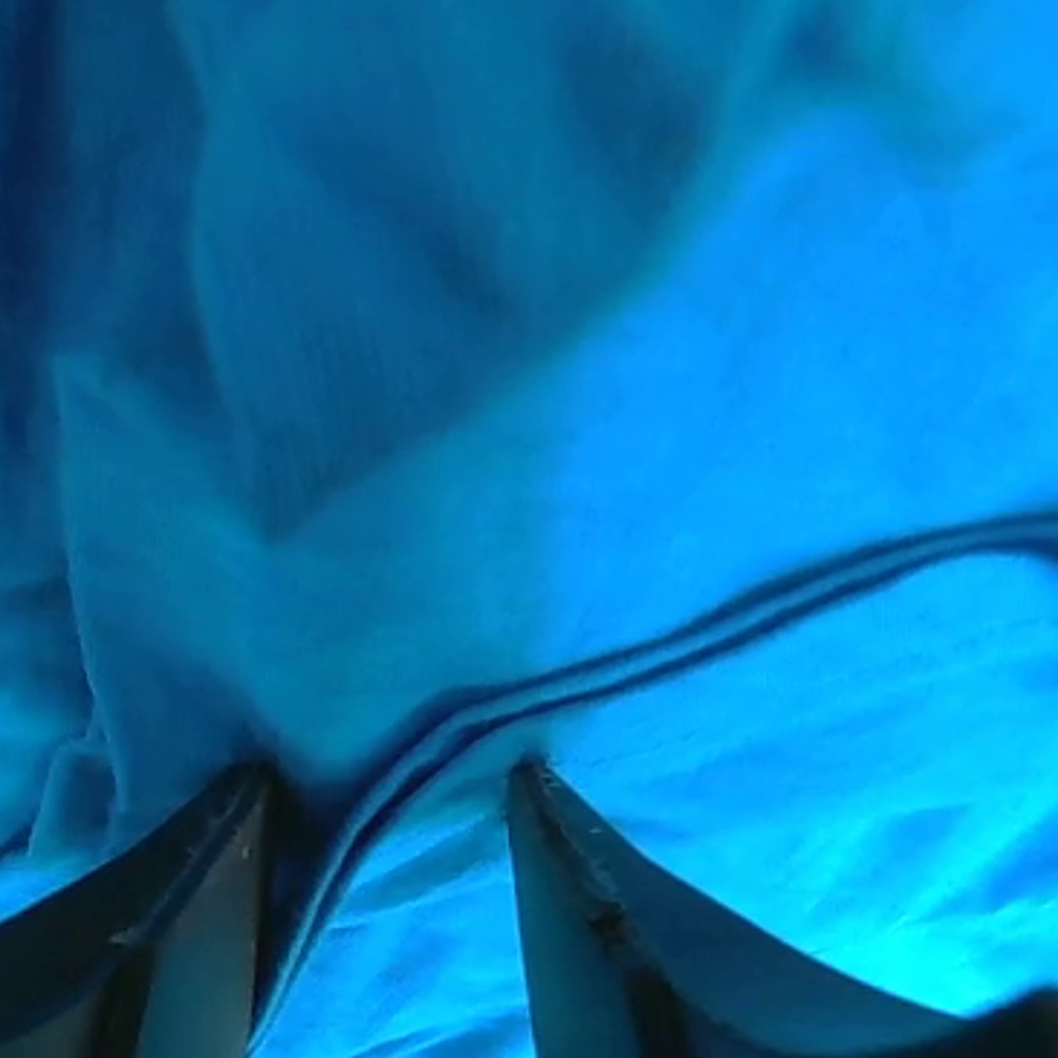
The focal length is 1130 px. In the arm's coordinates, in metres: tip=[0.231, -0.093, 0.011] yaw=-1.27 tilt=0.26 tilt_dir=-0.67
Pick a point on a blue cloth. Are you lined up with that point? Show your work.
Blue cloth: pixel (125, 371)
Going straight down, the gripper lands at: (383, 795)
Gap right in the picture ≈ -0.024 m
Gap up in the picture ≈ 0.063 m
Picture right, in the arm's axes = (cos(yaw), sin(yaw)) = (cos(-1.27), sin(-1.27)) = (0.296, -0.955)
Picture up, in the arm's axes = (-sin(yaw), cos(yaw)) = (0.955, 0.296)
Move = gap right × picture right + gap up × picture up = -0.024 × (0.296, -0.955) + 0.063 × (0.955, 0.296) = (0.053, 0.042) m
Target = tip + move = (0.231, -0.093) + (0.053, 0.042) = (0.284, -0.051) m
Length of the move = √(0.053² + 0.042²) = 0.068 m
Lined up (within 0.02 m)? 0.068 ≥ 0.02, so no
